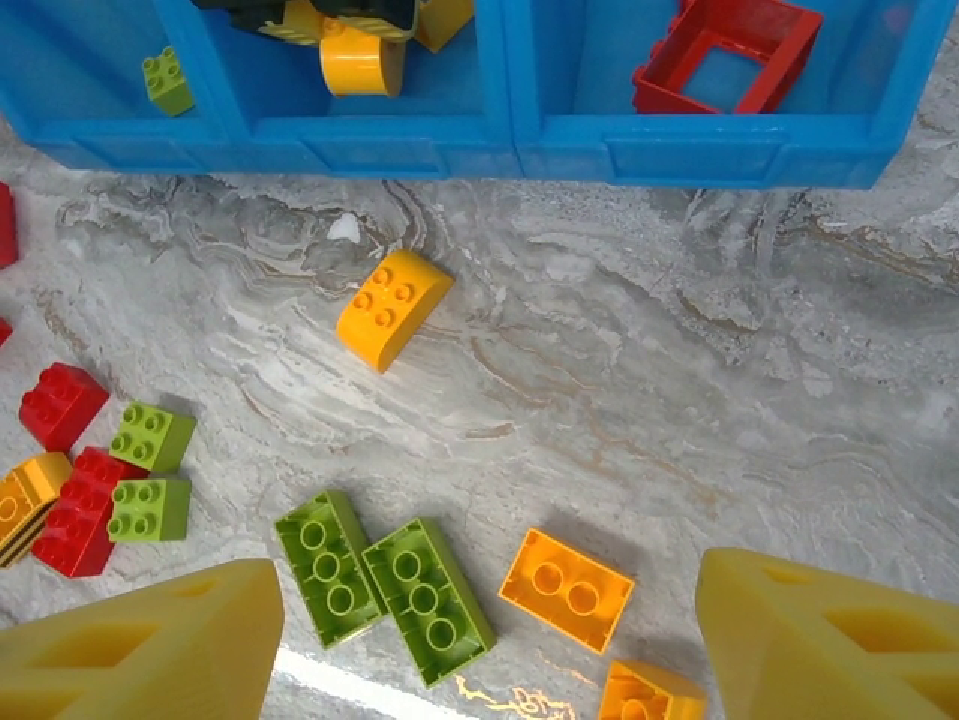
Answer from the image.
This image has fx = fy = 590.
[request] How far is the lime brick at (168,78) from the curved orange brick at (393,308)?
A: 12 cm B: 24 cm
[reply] B
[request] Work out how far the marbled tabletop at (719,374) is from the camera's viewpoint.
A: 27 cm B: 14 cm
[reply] A
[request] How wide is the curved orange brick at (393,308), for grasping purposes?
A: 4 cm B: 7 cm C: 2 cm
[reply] A
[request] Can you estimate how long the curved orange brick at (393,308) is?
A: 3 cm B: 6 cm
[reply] B
